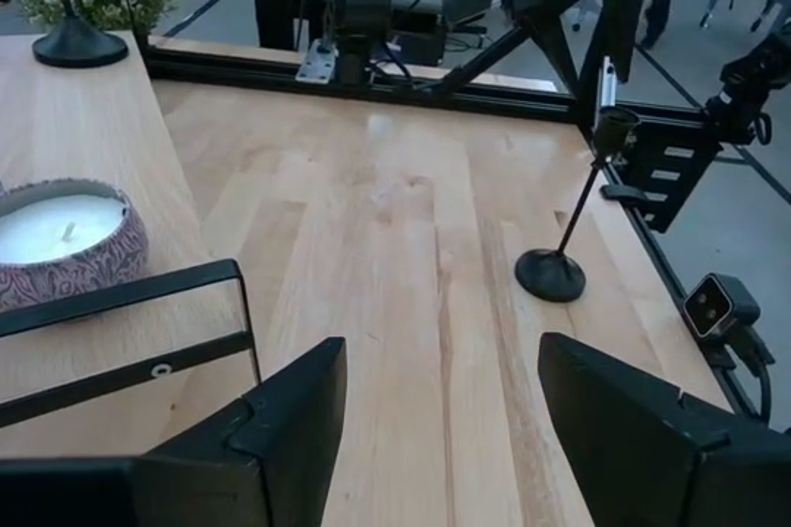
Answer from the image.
If a pan meant to centre the patterned candle jar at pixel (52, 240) went the right way but far too far, which edge of the view would the patterned candle jar drift toward, right or left?
Right.
If the camera were rotated 180 degrees about its viewing axis, would the patterned candle jar appear to the left of the gripper?
No.
